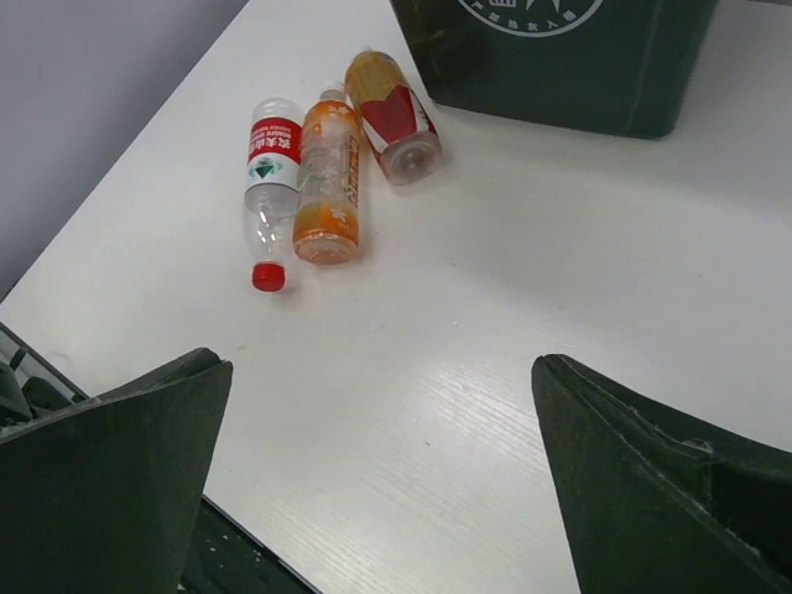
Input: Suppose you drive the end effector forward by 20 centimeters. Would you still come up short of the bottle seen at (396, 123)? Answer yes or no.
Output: yes
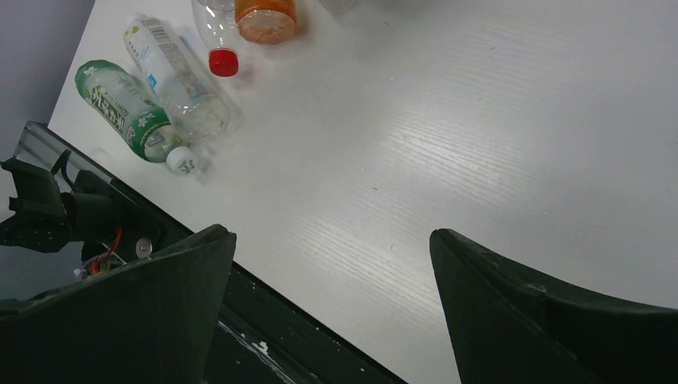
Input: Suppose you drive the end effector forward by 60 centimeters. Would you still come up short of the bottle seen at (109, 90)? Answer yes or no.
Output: no
